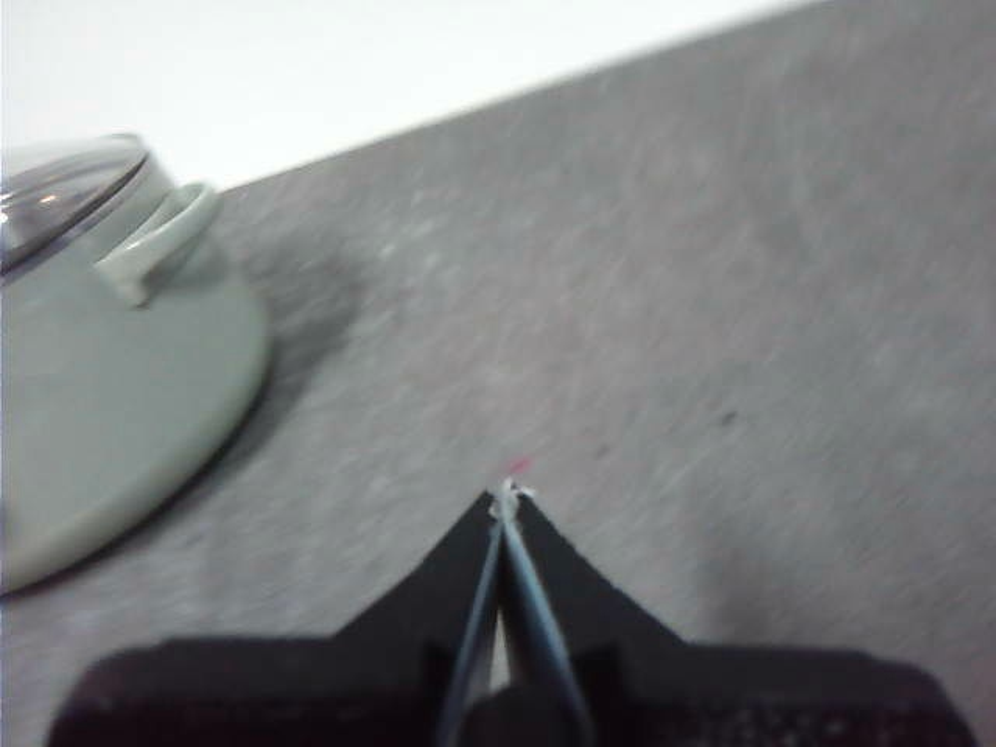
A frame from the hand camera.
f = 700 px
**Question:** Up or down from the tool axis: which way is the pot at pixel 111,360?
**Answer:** Down.

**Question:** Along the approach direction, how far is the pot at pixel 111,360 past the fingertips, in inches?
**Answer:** 6.8 in.

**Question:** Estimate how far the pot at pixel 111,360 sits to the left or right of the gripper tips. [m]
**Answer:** 0.172 m left.

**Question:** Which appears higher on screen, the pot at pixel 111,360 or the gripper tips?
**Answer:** The pot at pixel 111,360.

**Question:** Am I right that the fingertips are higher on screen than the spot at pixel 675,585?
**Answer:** Yes.

